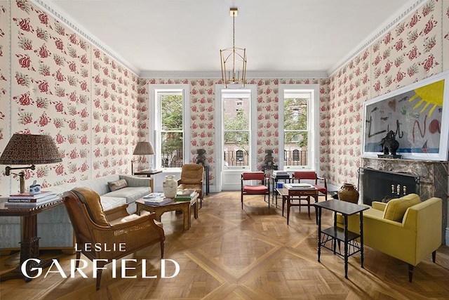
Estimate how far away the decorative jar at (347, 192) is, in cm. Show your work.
Edges: (337, 193), (358, 193)
True size ≈ 28.3 cm
Apparent size = 358 − 337 = 21 px
Focal length ≈ 220 px
Distance = focal length × true size ÷ apparent size = 220 × 28.3 ÷ 21 = 296.5 cm
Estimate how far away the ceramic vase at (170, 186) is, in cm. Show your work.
Edges: (170, 175), (170, 198)
True size ≈ 40.0 cm
Apparent size = 198 − 175 = 23 px
Distance = focal length × true size ÷ apparent size = 220 × 40.0 ÷ 23 = 382.6 cm
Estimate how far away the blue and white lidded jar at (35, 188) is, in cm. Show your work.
Edges: (35, 180), (35, 194)
True size ≈ 16.0 cm
Apparent size = 194 − 180 = 14 px
Distance = focal length × true size ÷ apparent size = 220 × 16.0 ÷ 14 = 251.4 cm
